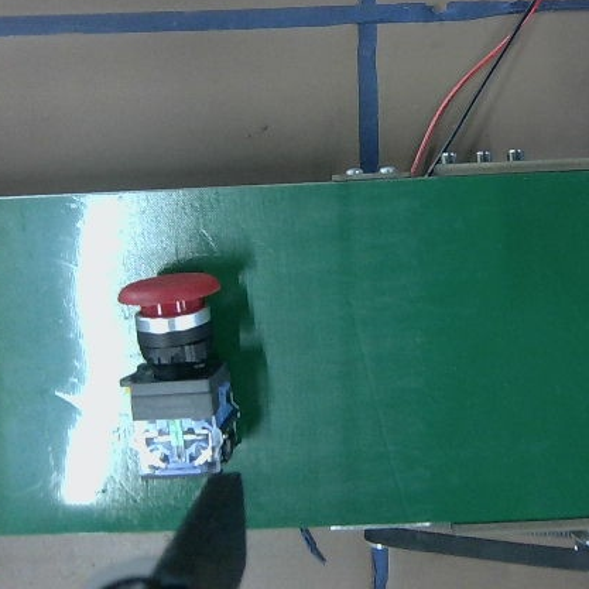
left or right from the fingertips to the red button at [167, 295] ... left
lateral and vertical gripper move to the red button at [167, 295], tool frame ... 10.4 cm left, 2.7 cm up
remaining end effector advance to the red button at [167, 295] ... 11.3 cm
